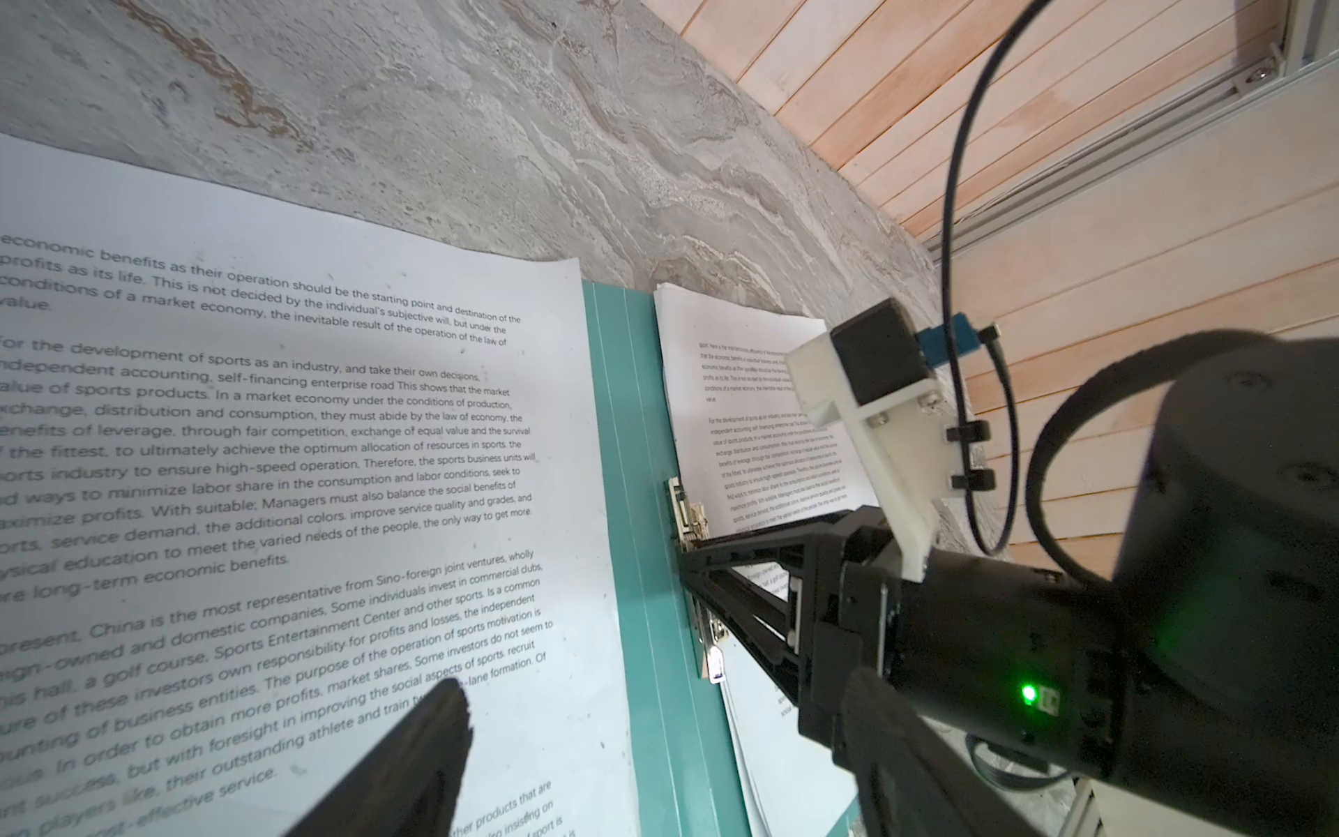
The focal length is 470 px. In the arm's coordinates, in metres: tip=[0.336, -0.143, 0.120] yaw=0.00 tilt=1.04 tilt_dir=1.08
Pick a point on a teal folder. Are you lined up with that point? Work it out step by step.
Teal folder: pixel (690, 794)
Spot straight below the gripper: (468, 675)
Gap right in the image: about 0.109 m
Gap up in the image: about -0.051 m
Image right, in the arm's axes = (cos(yaw), sin(yaw)) = (cos(0.00), sin(0.00)) = (1.000, 0.000)
Image up, in the arm's axes = (-sin(yaw), cos(yaw)) = (0.000, 1.000)
Move = gap right * image right + gap up * image up = 0.109 * (1.000, 0.000) + (-0.051) * (0.000, 1.000) = (0.109, -0.051) m
Target = tip + move = (0.336, -0.143) + (0.109, -0.051) = (0.445, -0.194) m
Length of the move = sqrt(0.109^2 + (-0.051)^2) = 0.120 m
Lined up (within 0.02 m)? 0.120 >= 0.02, so no
